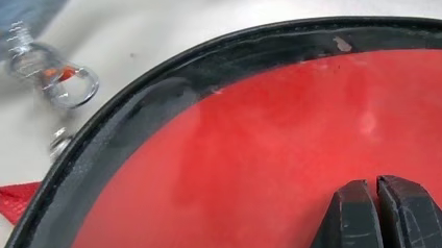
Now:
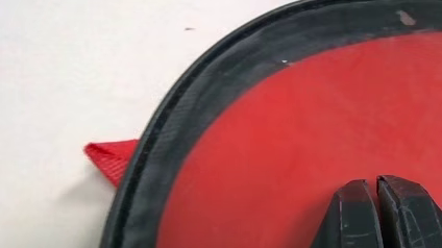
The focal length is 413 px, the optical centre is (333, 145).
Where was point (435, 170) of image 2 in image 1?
hidden
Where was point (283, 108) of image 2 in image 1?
[209, 135]
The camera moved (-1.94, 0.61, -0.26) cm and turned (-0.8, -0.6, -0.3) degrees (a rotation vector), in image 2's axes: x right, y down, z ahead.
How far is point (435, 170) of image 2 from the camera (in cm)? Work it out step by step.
In image 1: hidden, so can't triangulate
Depth ≈ 11.3 cm
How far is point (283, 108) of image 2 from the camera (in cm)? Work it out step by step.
In image 1: (209, 135)
Lens distortion: small
With the camera's turn undone = (209, 135) rotated by (0.8, 0.6, 0.3) degrees = (214, 129)
Shift in x = 214 − 283 = -69 px
Pixels from centre = 214 − 333 = -119 px
Depth = (focal length × move right − pixels from centre × move ahead) / shift = (413 × (-1.94) − (-119) × (-0.26)) / (-69) = (-801.22 − 30.94) / (-69) = -832.16 / (-69) = 12.1 cm
